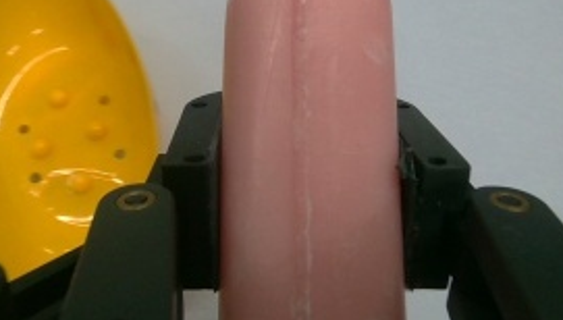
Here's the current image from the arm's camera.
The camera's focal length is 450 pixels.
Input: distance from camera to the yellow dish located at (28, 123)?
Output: Approx. 6.7 inches.
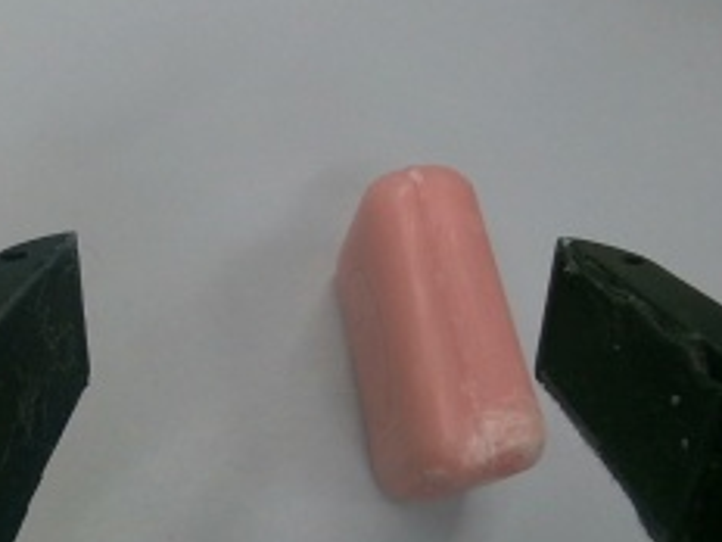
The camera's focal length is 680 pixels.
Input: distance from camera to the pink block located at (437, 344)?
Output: Approx. 6.0 inches.
